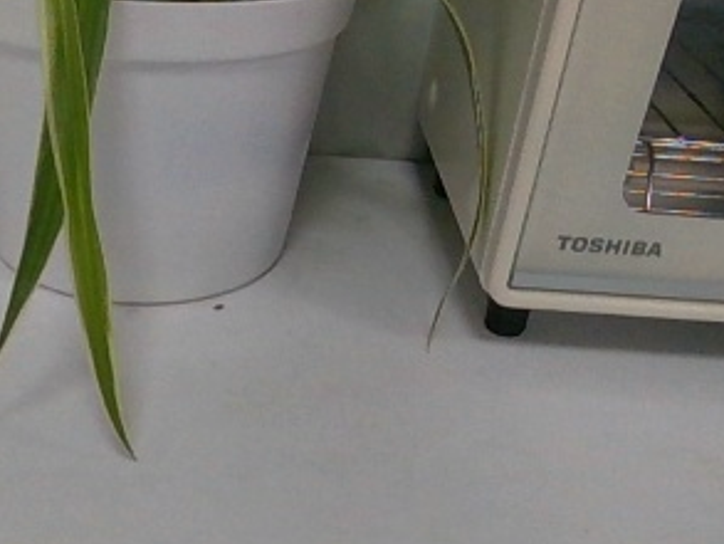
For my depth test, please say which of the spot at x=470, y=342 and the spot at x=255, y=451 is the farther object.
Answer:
the spot at x=470, y=342
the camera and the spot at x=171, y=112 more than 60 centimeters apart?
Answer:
no
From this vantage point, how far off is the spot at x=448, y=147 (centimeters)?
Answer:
48.0 centimeters
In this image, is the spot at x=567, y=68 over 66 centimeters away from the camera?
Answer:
no
